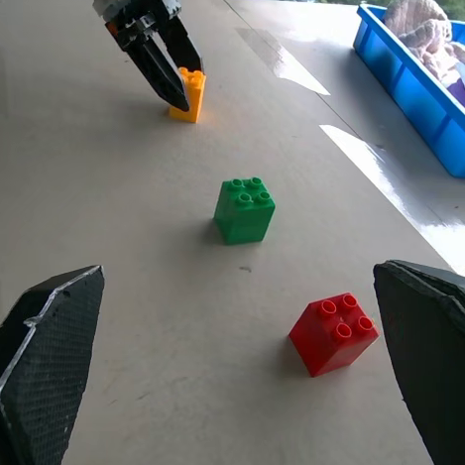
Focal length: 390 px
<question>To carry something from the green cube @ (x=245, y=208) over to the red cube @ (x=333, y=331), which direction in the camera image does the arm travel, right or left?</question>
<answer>right</answer>
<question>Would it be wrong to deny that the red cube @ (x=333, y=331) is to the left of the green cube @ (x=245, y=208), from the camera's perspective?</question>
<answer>no</answer>
